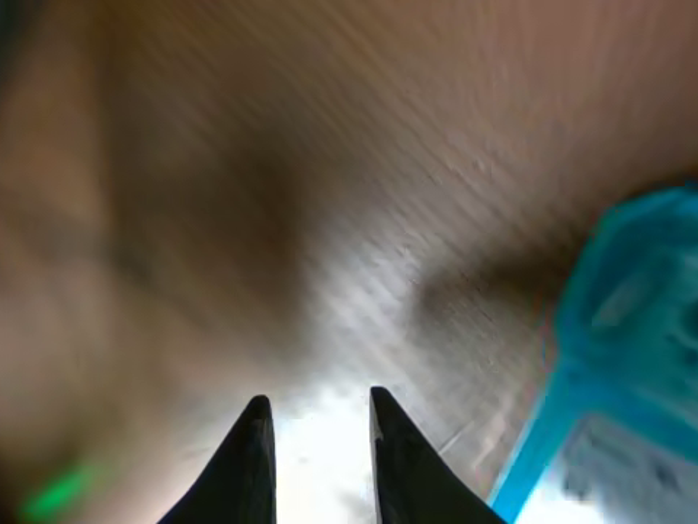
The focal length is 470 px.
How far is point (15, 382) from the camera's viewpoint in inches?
7.56

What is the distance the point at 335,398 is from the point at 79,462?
4.97 inches

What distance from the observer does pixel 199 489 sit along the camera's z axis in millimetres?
63

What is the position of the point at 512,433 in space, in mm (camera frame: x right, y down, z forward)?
(39, 41, 117)

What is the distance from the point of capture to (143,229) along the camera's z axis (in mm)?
149

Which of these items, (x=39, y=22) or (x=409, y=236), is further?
(x=39, y=22)

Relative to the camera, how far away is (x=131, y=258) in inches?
6.02

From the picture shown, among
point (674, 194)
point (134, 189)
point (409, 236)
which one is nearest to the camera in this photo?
point (674, 194)

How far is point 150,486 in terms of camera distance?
0.171m

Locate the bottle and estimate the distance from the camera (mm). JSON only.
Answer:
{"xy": [662, 335], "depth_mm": 101}

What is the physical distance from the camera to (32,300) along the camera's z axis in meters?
0.177

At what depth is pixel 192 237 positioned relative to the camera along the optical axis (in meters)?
0.142

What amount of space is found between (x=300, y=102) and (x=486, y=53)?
46mm

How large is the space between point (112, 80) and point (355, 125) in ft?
0.275

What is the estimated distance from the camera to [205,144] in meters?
0.134

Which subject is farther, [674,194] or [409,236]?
[409,236]

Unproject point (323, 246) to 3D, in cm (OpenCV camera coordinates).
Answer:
(-0.7, -0.4, 12.7)

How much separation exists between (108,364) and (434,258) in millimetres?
127
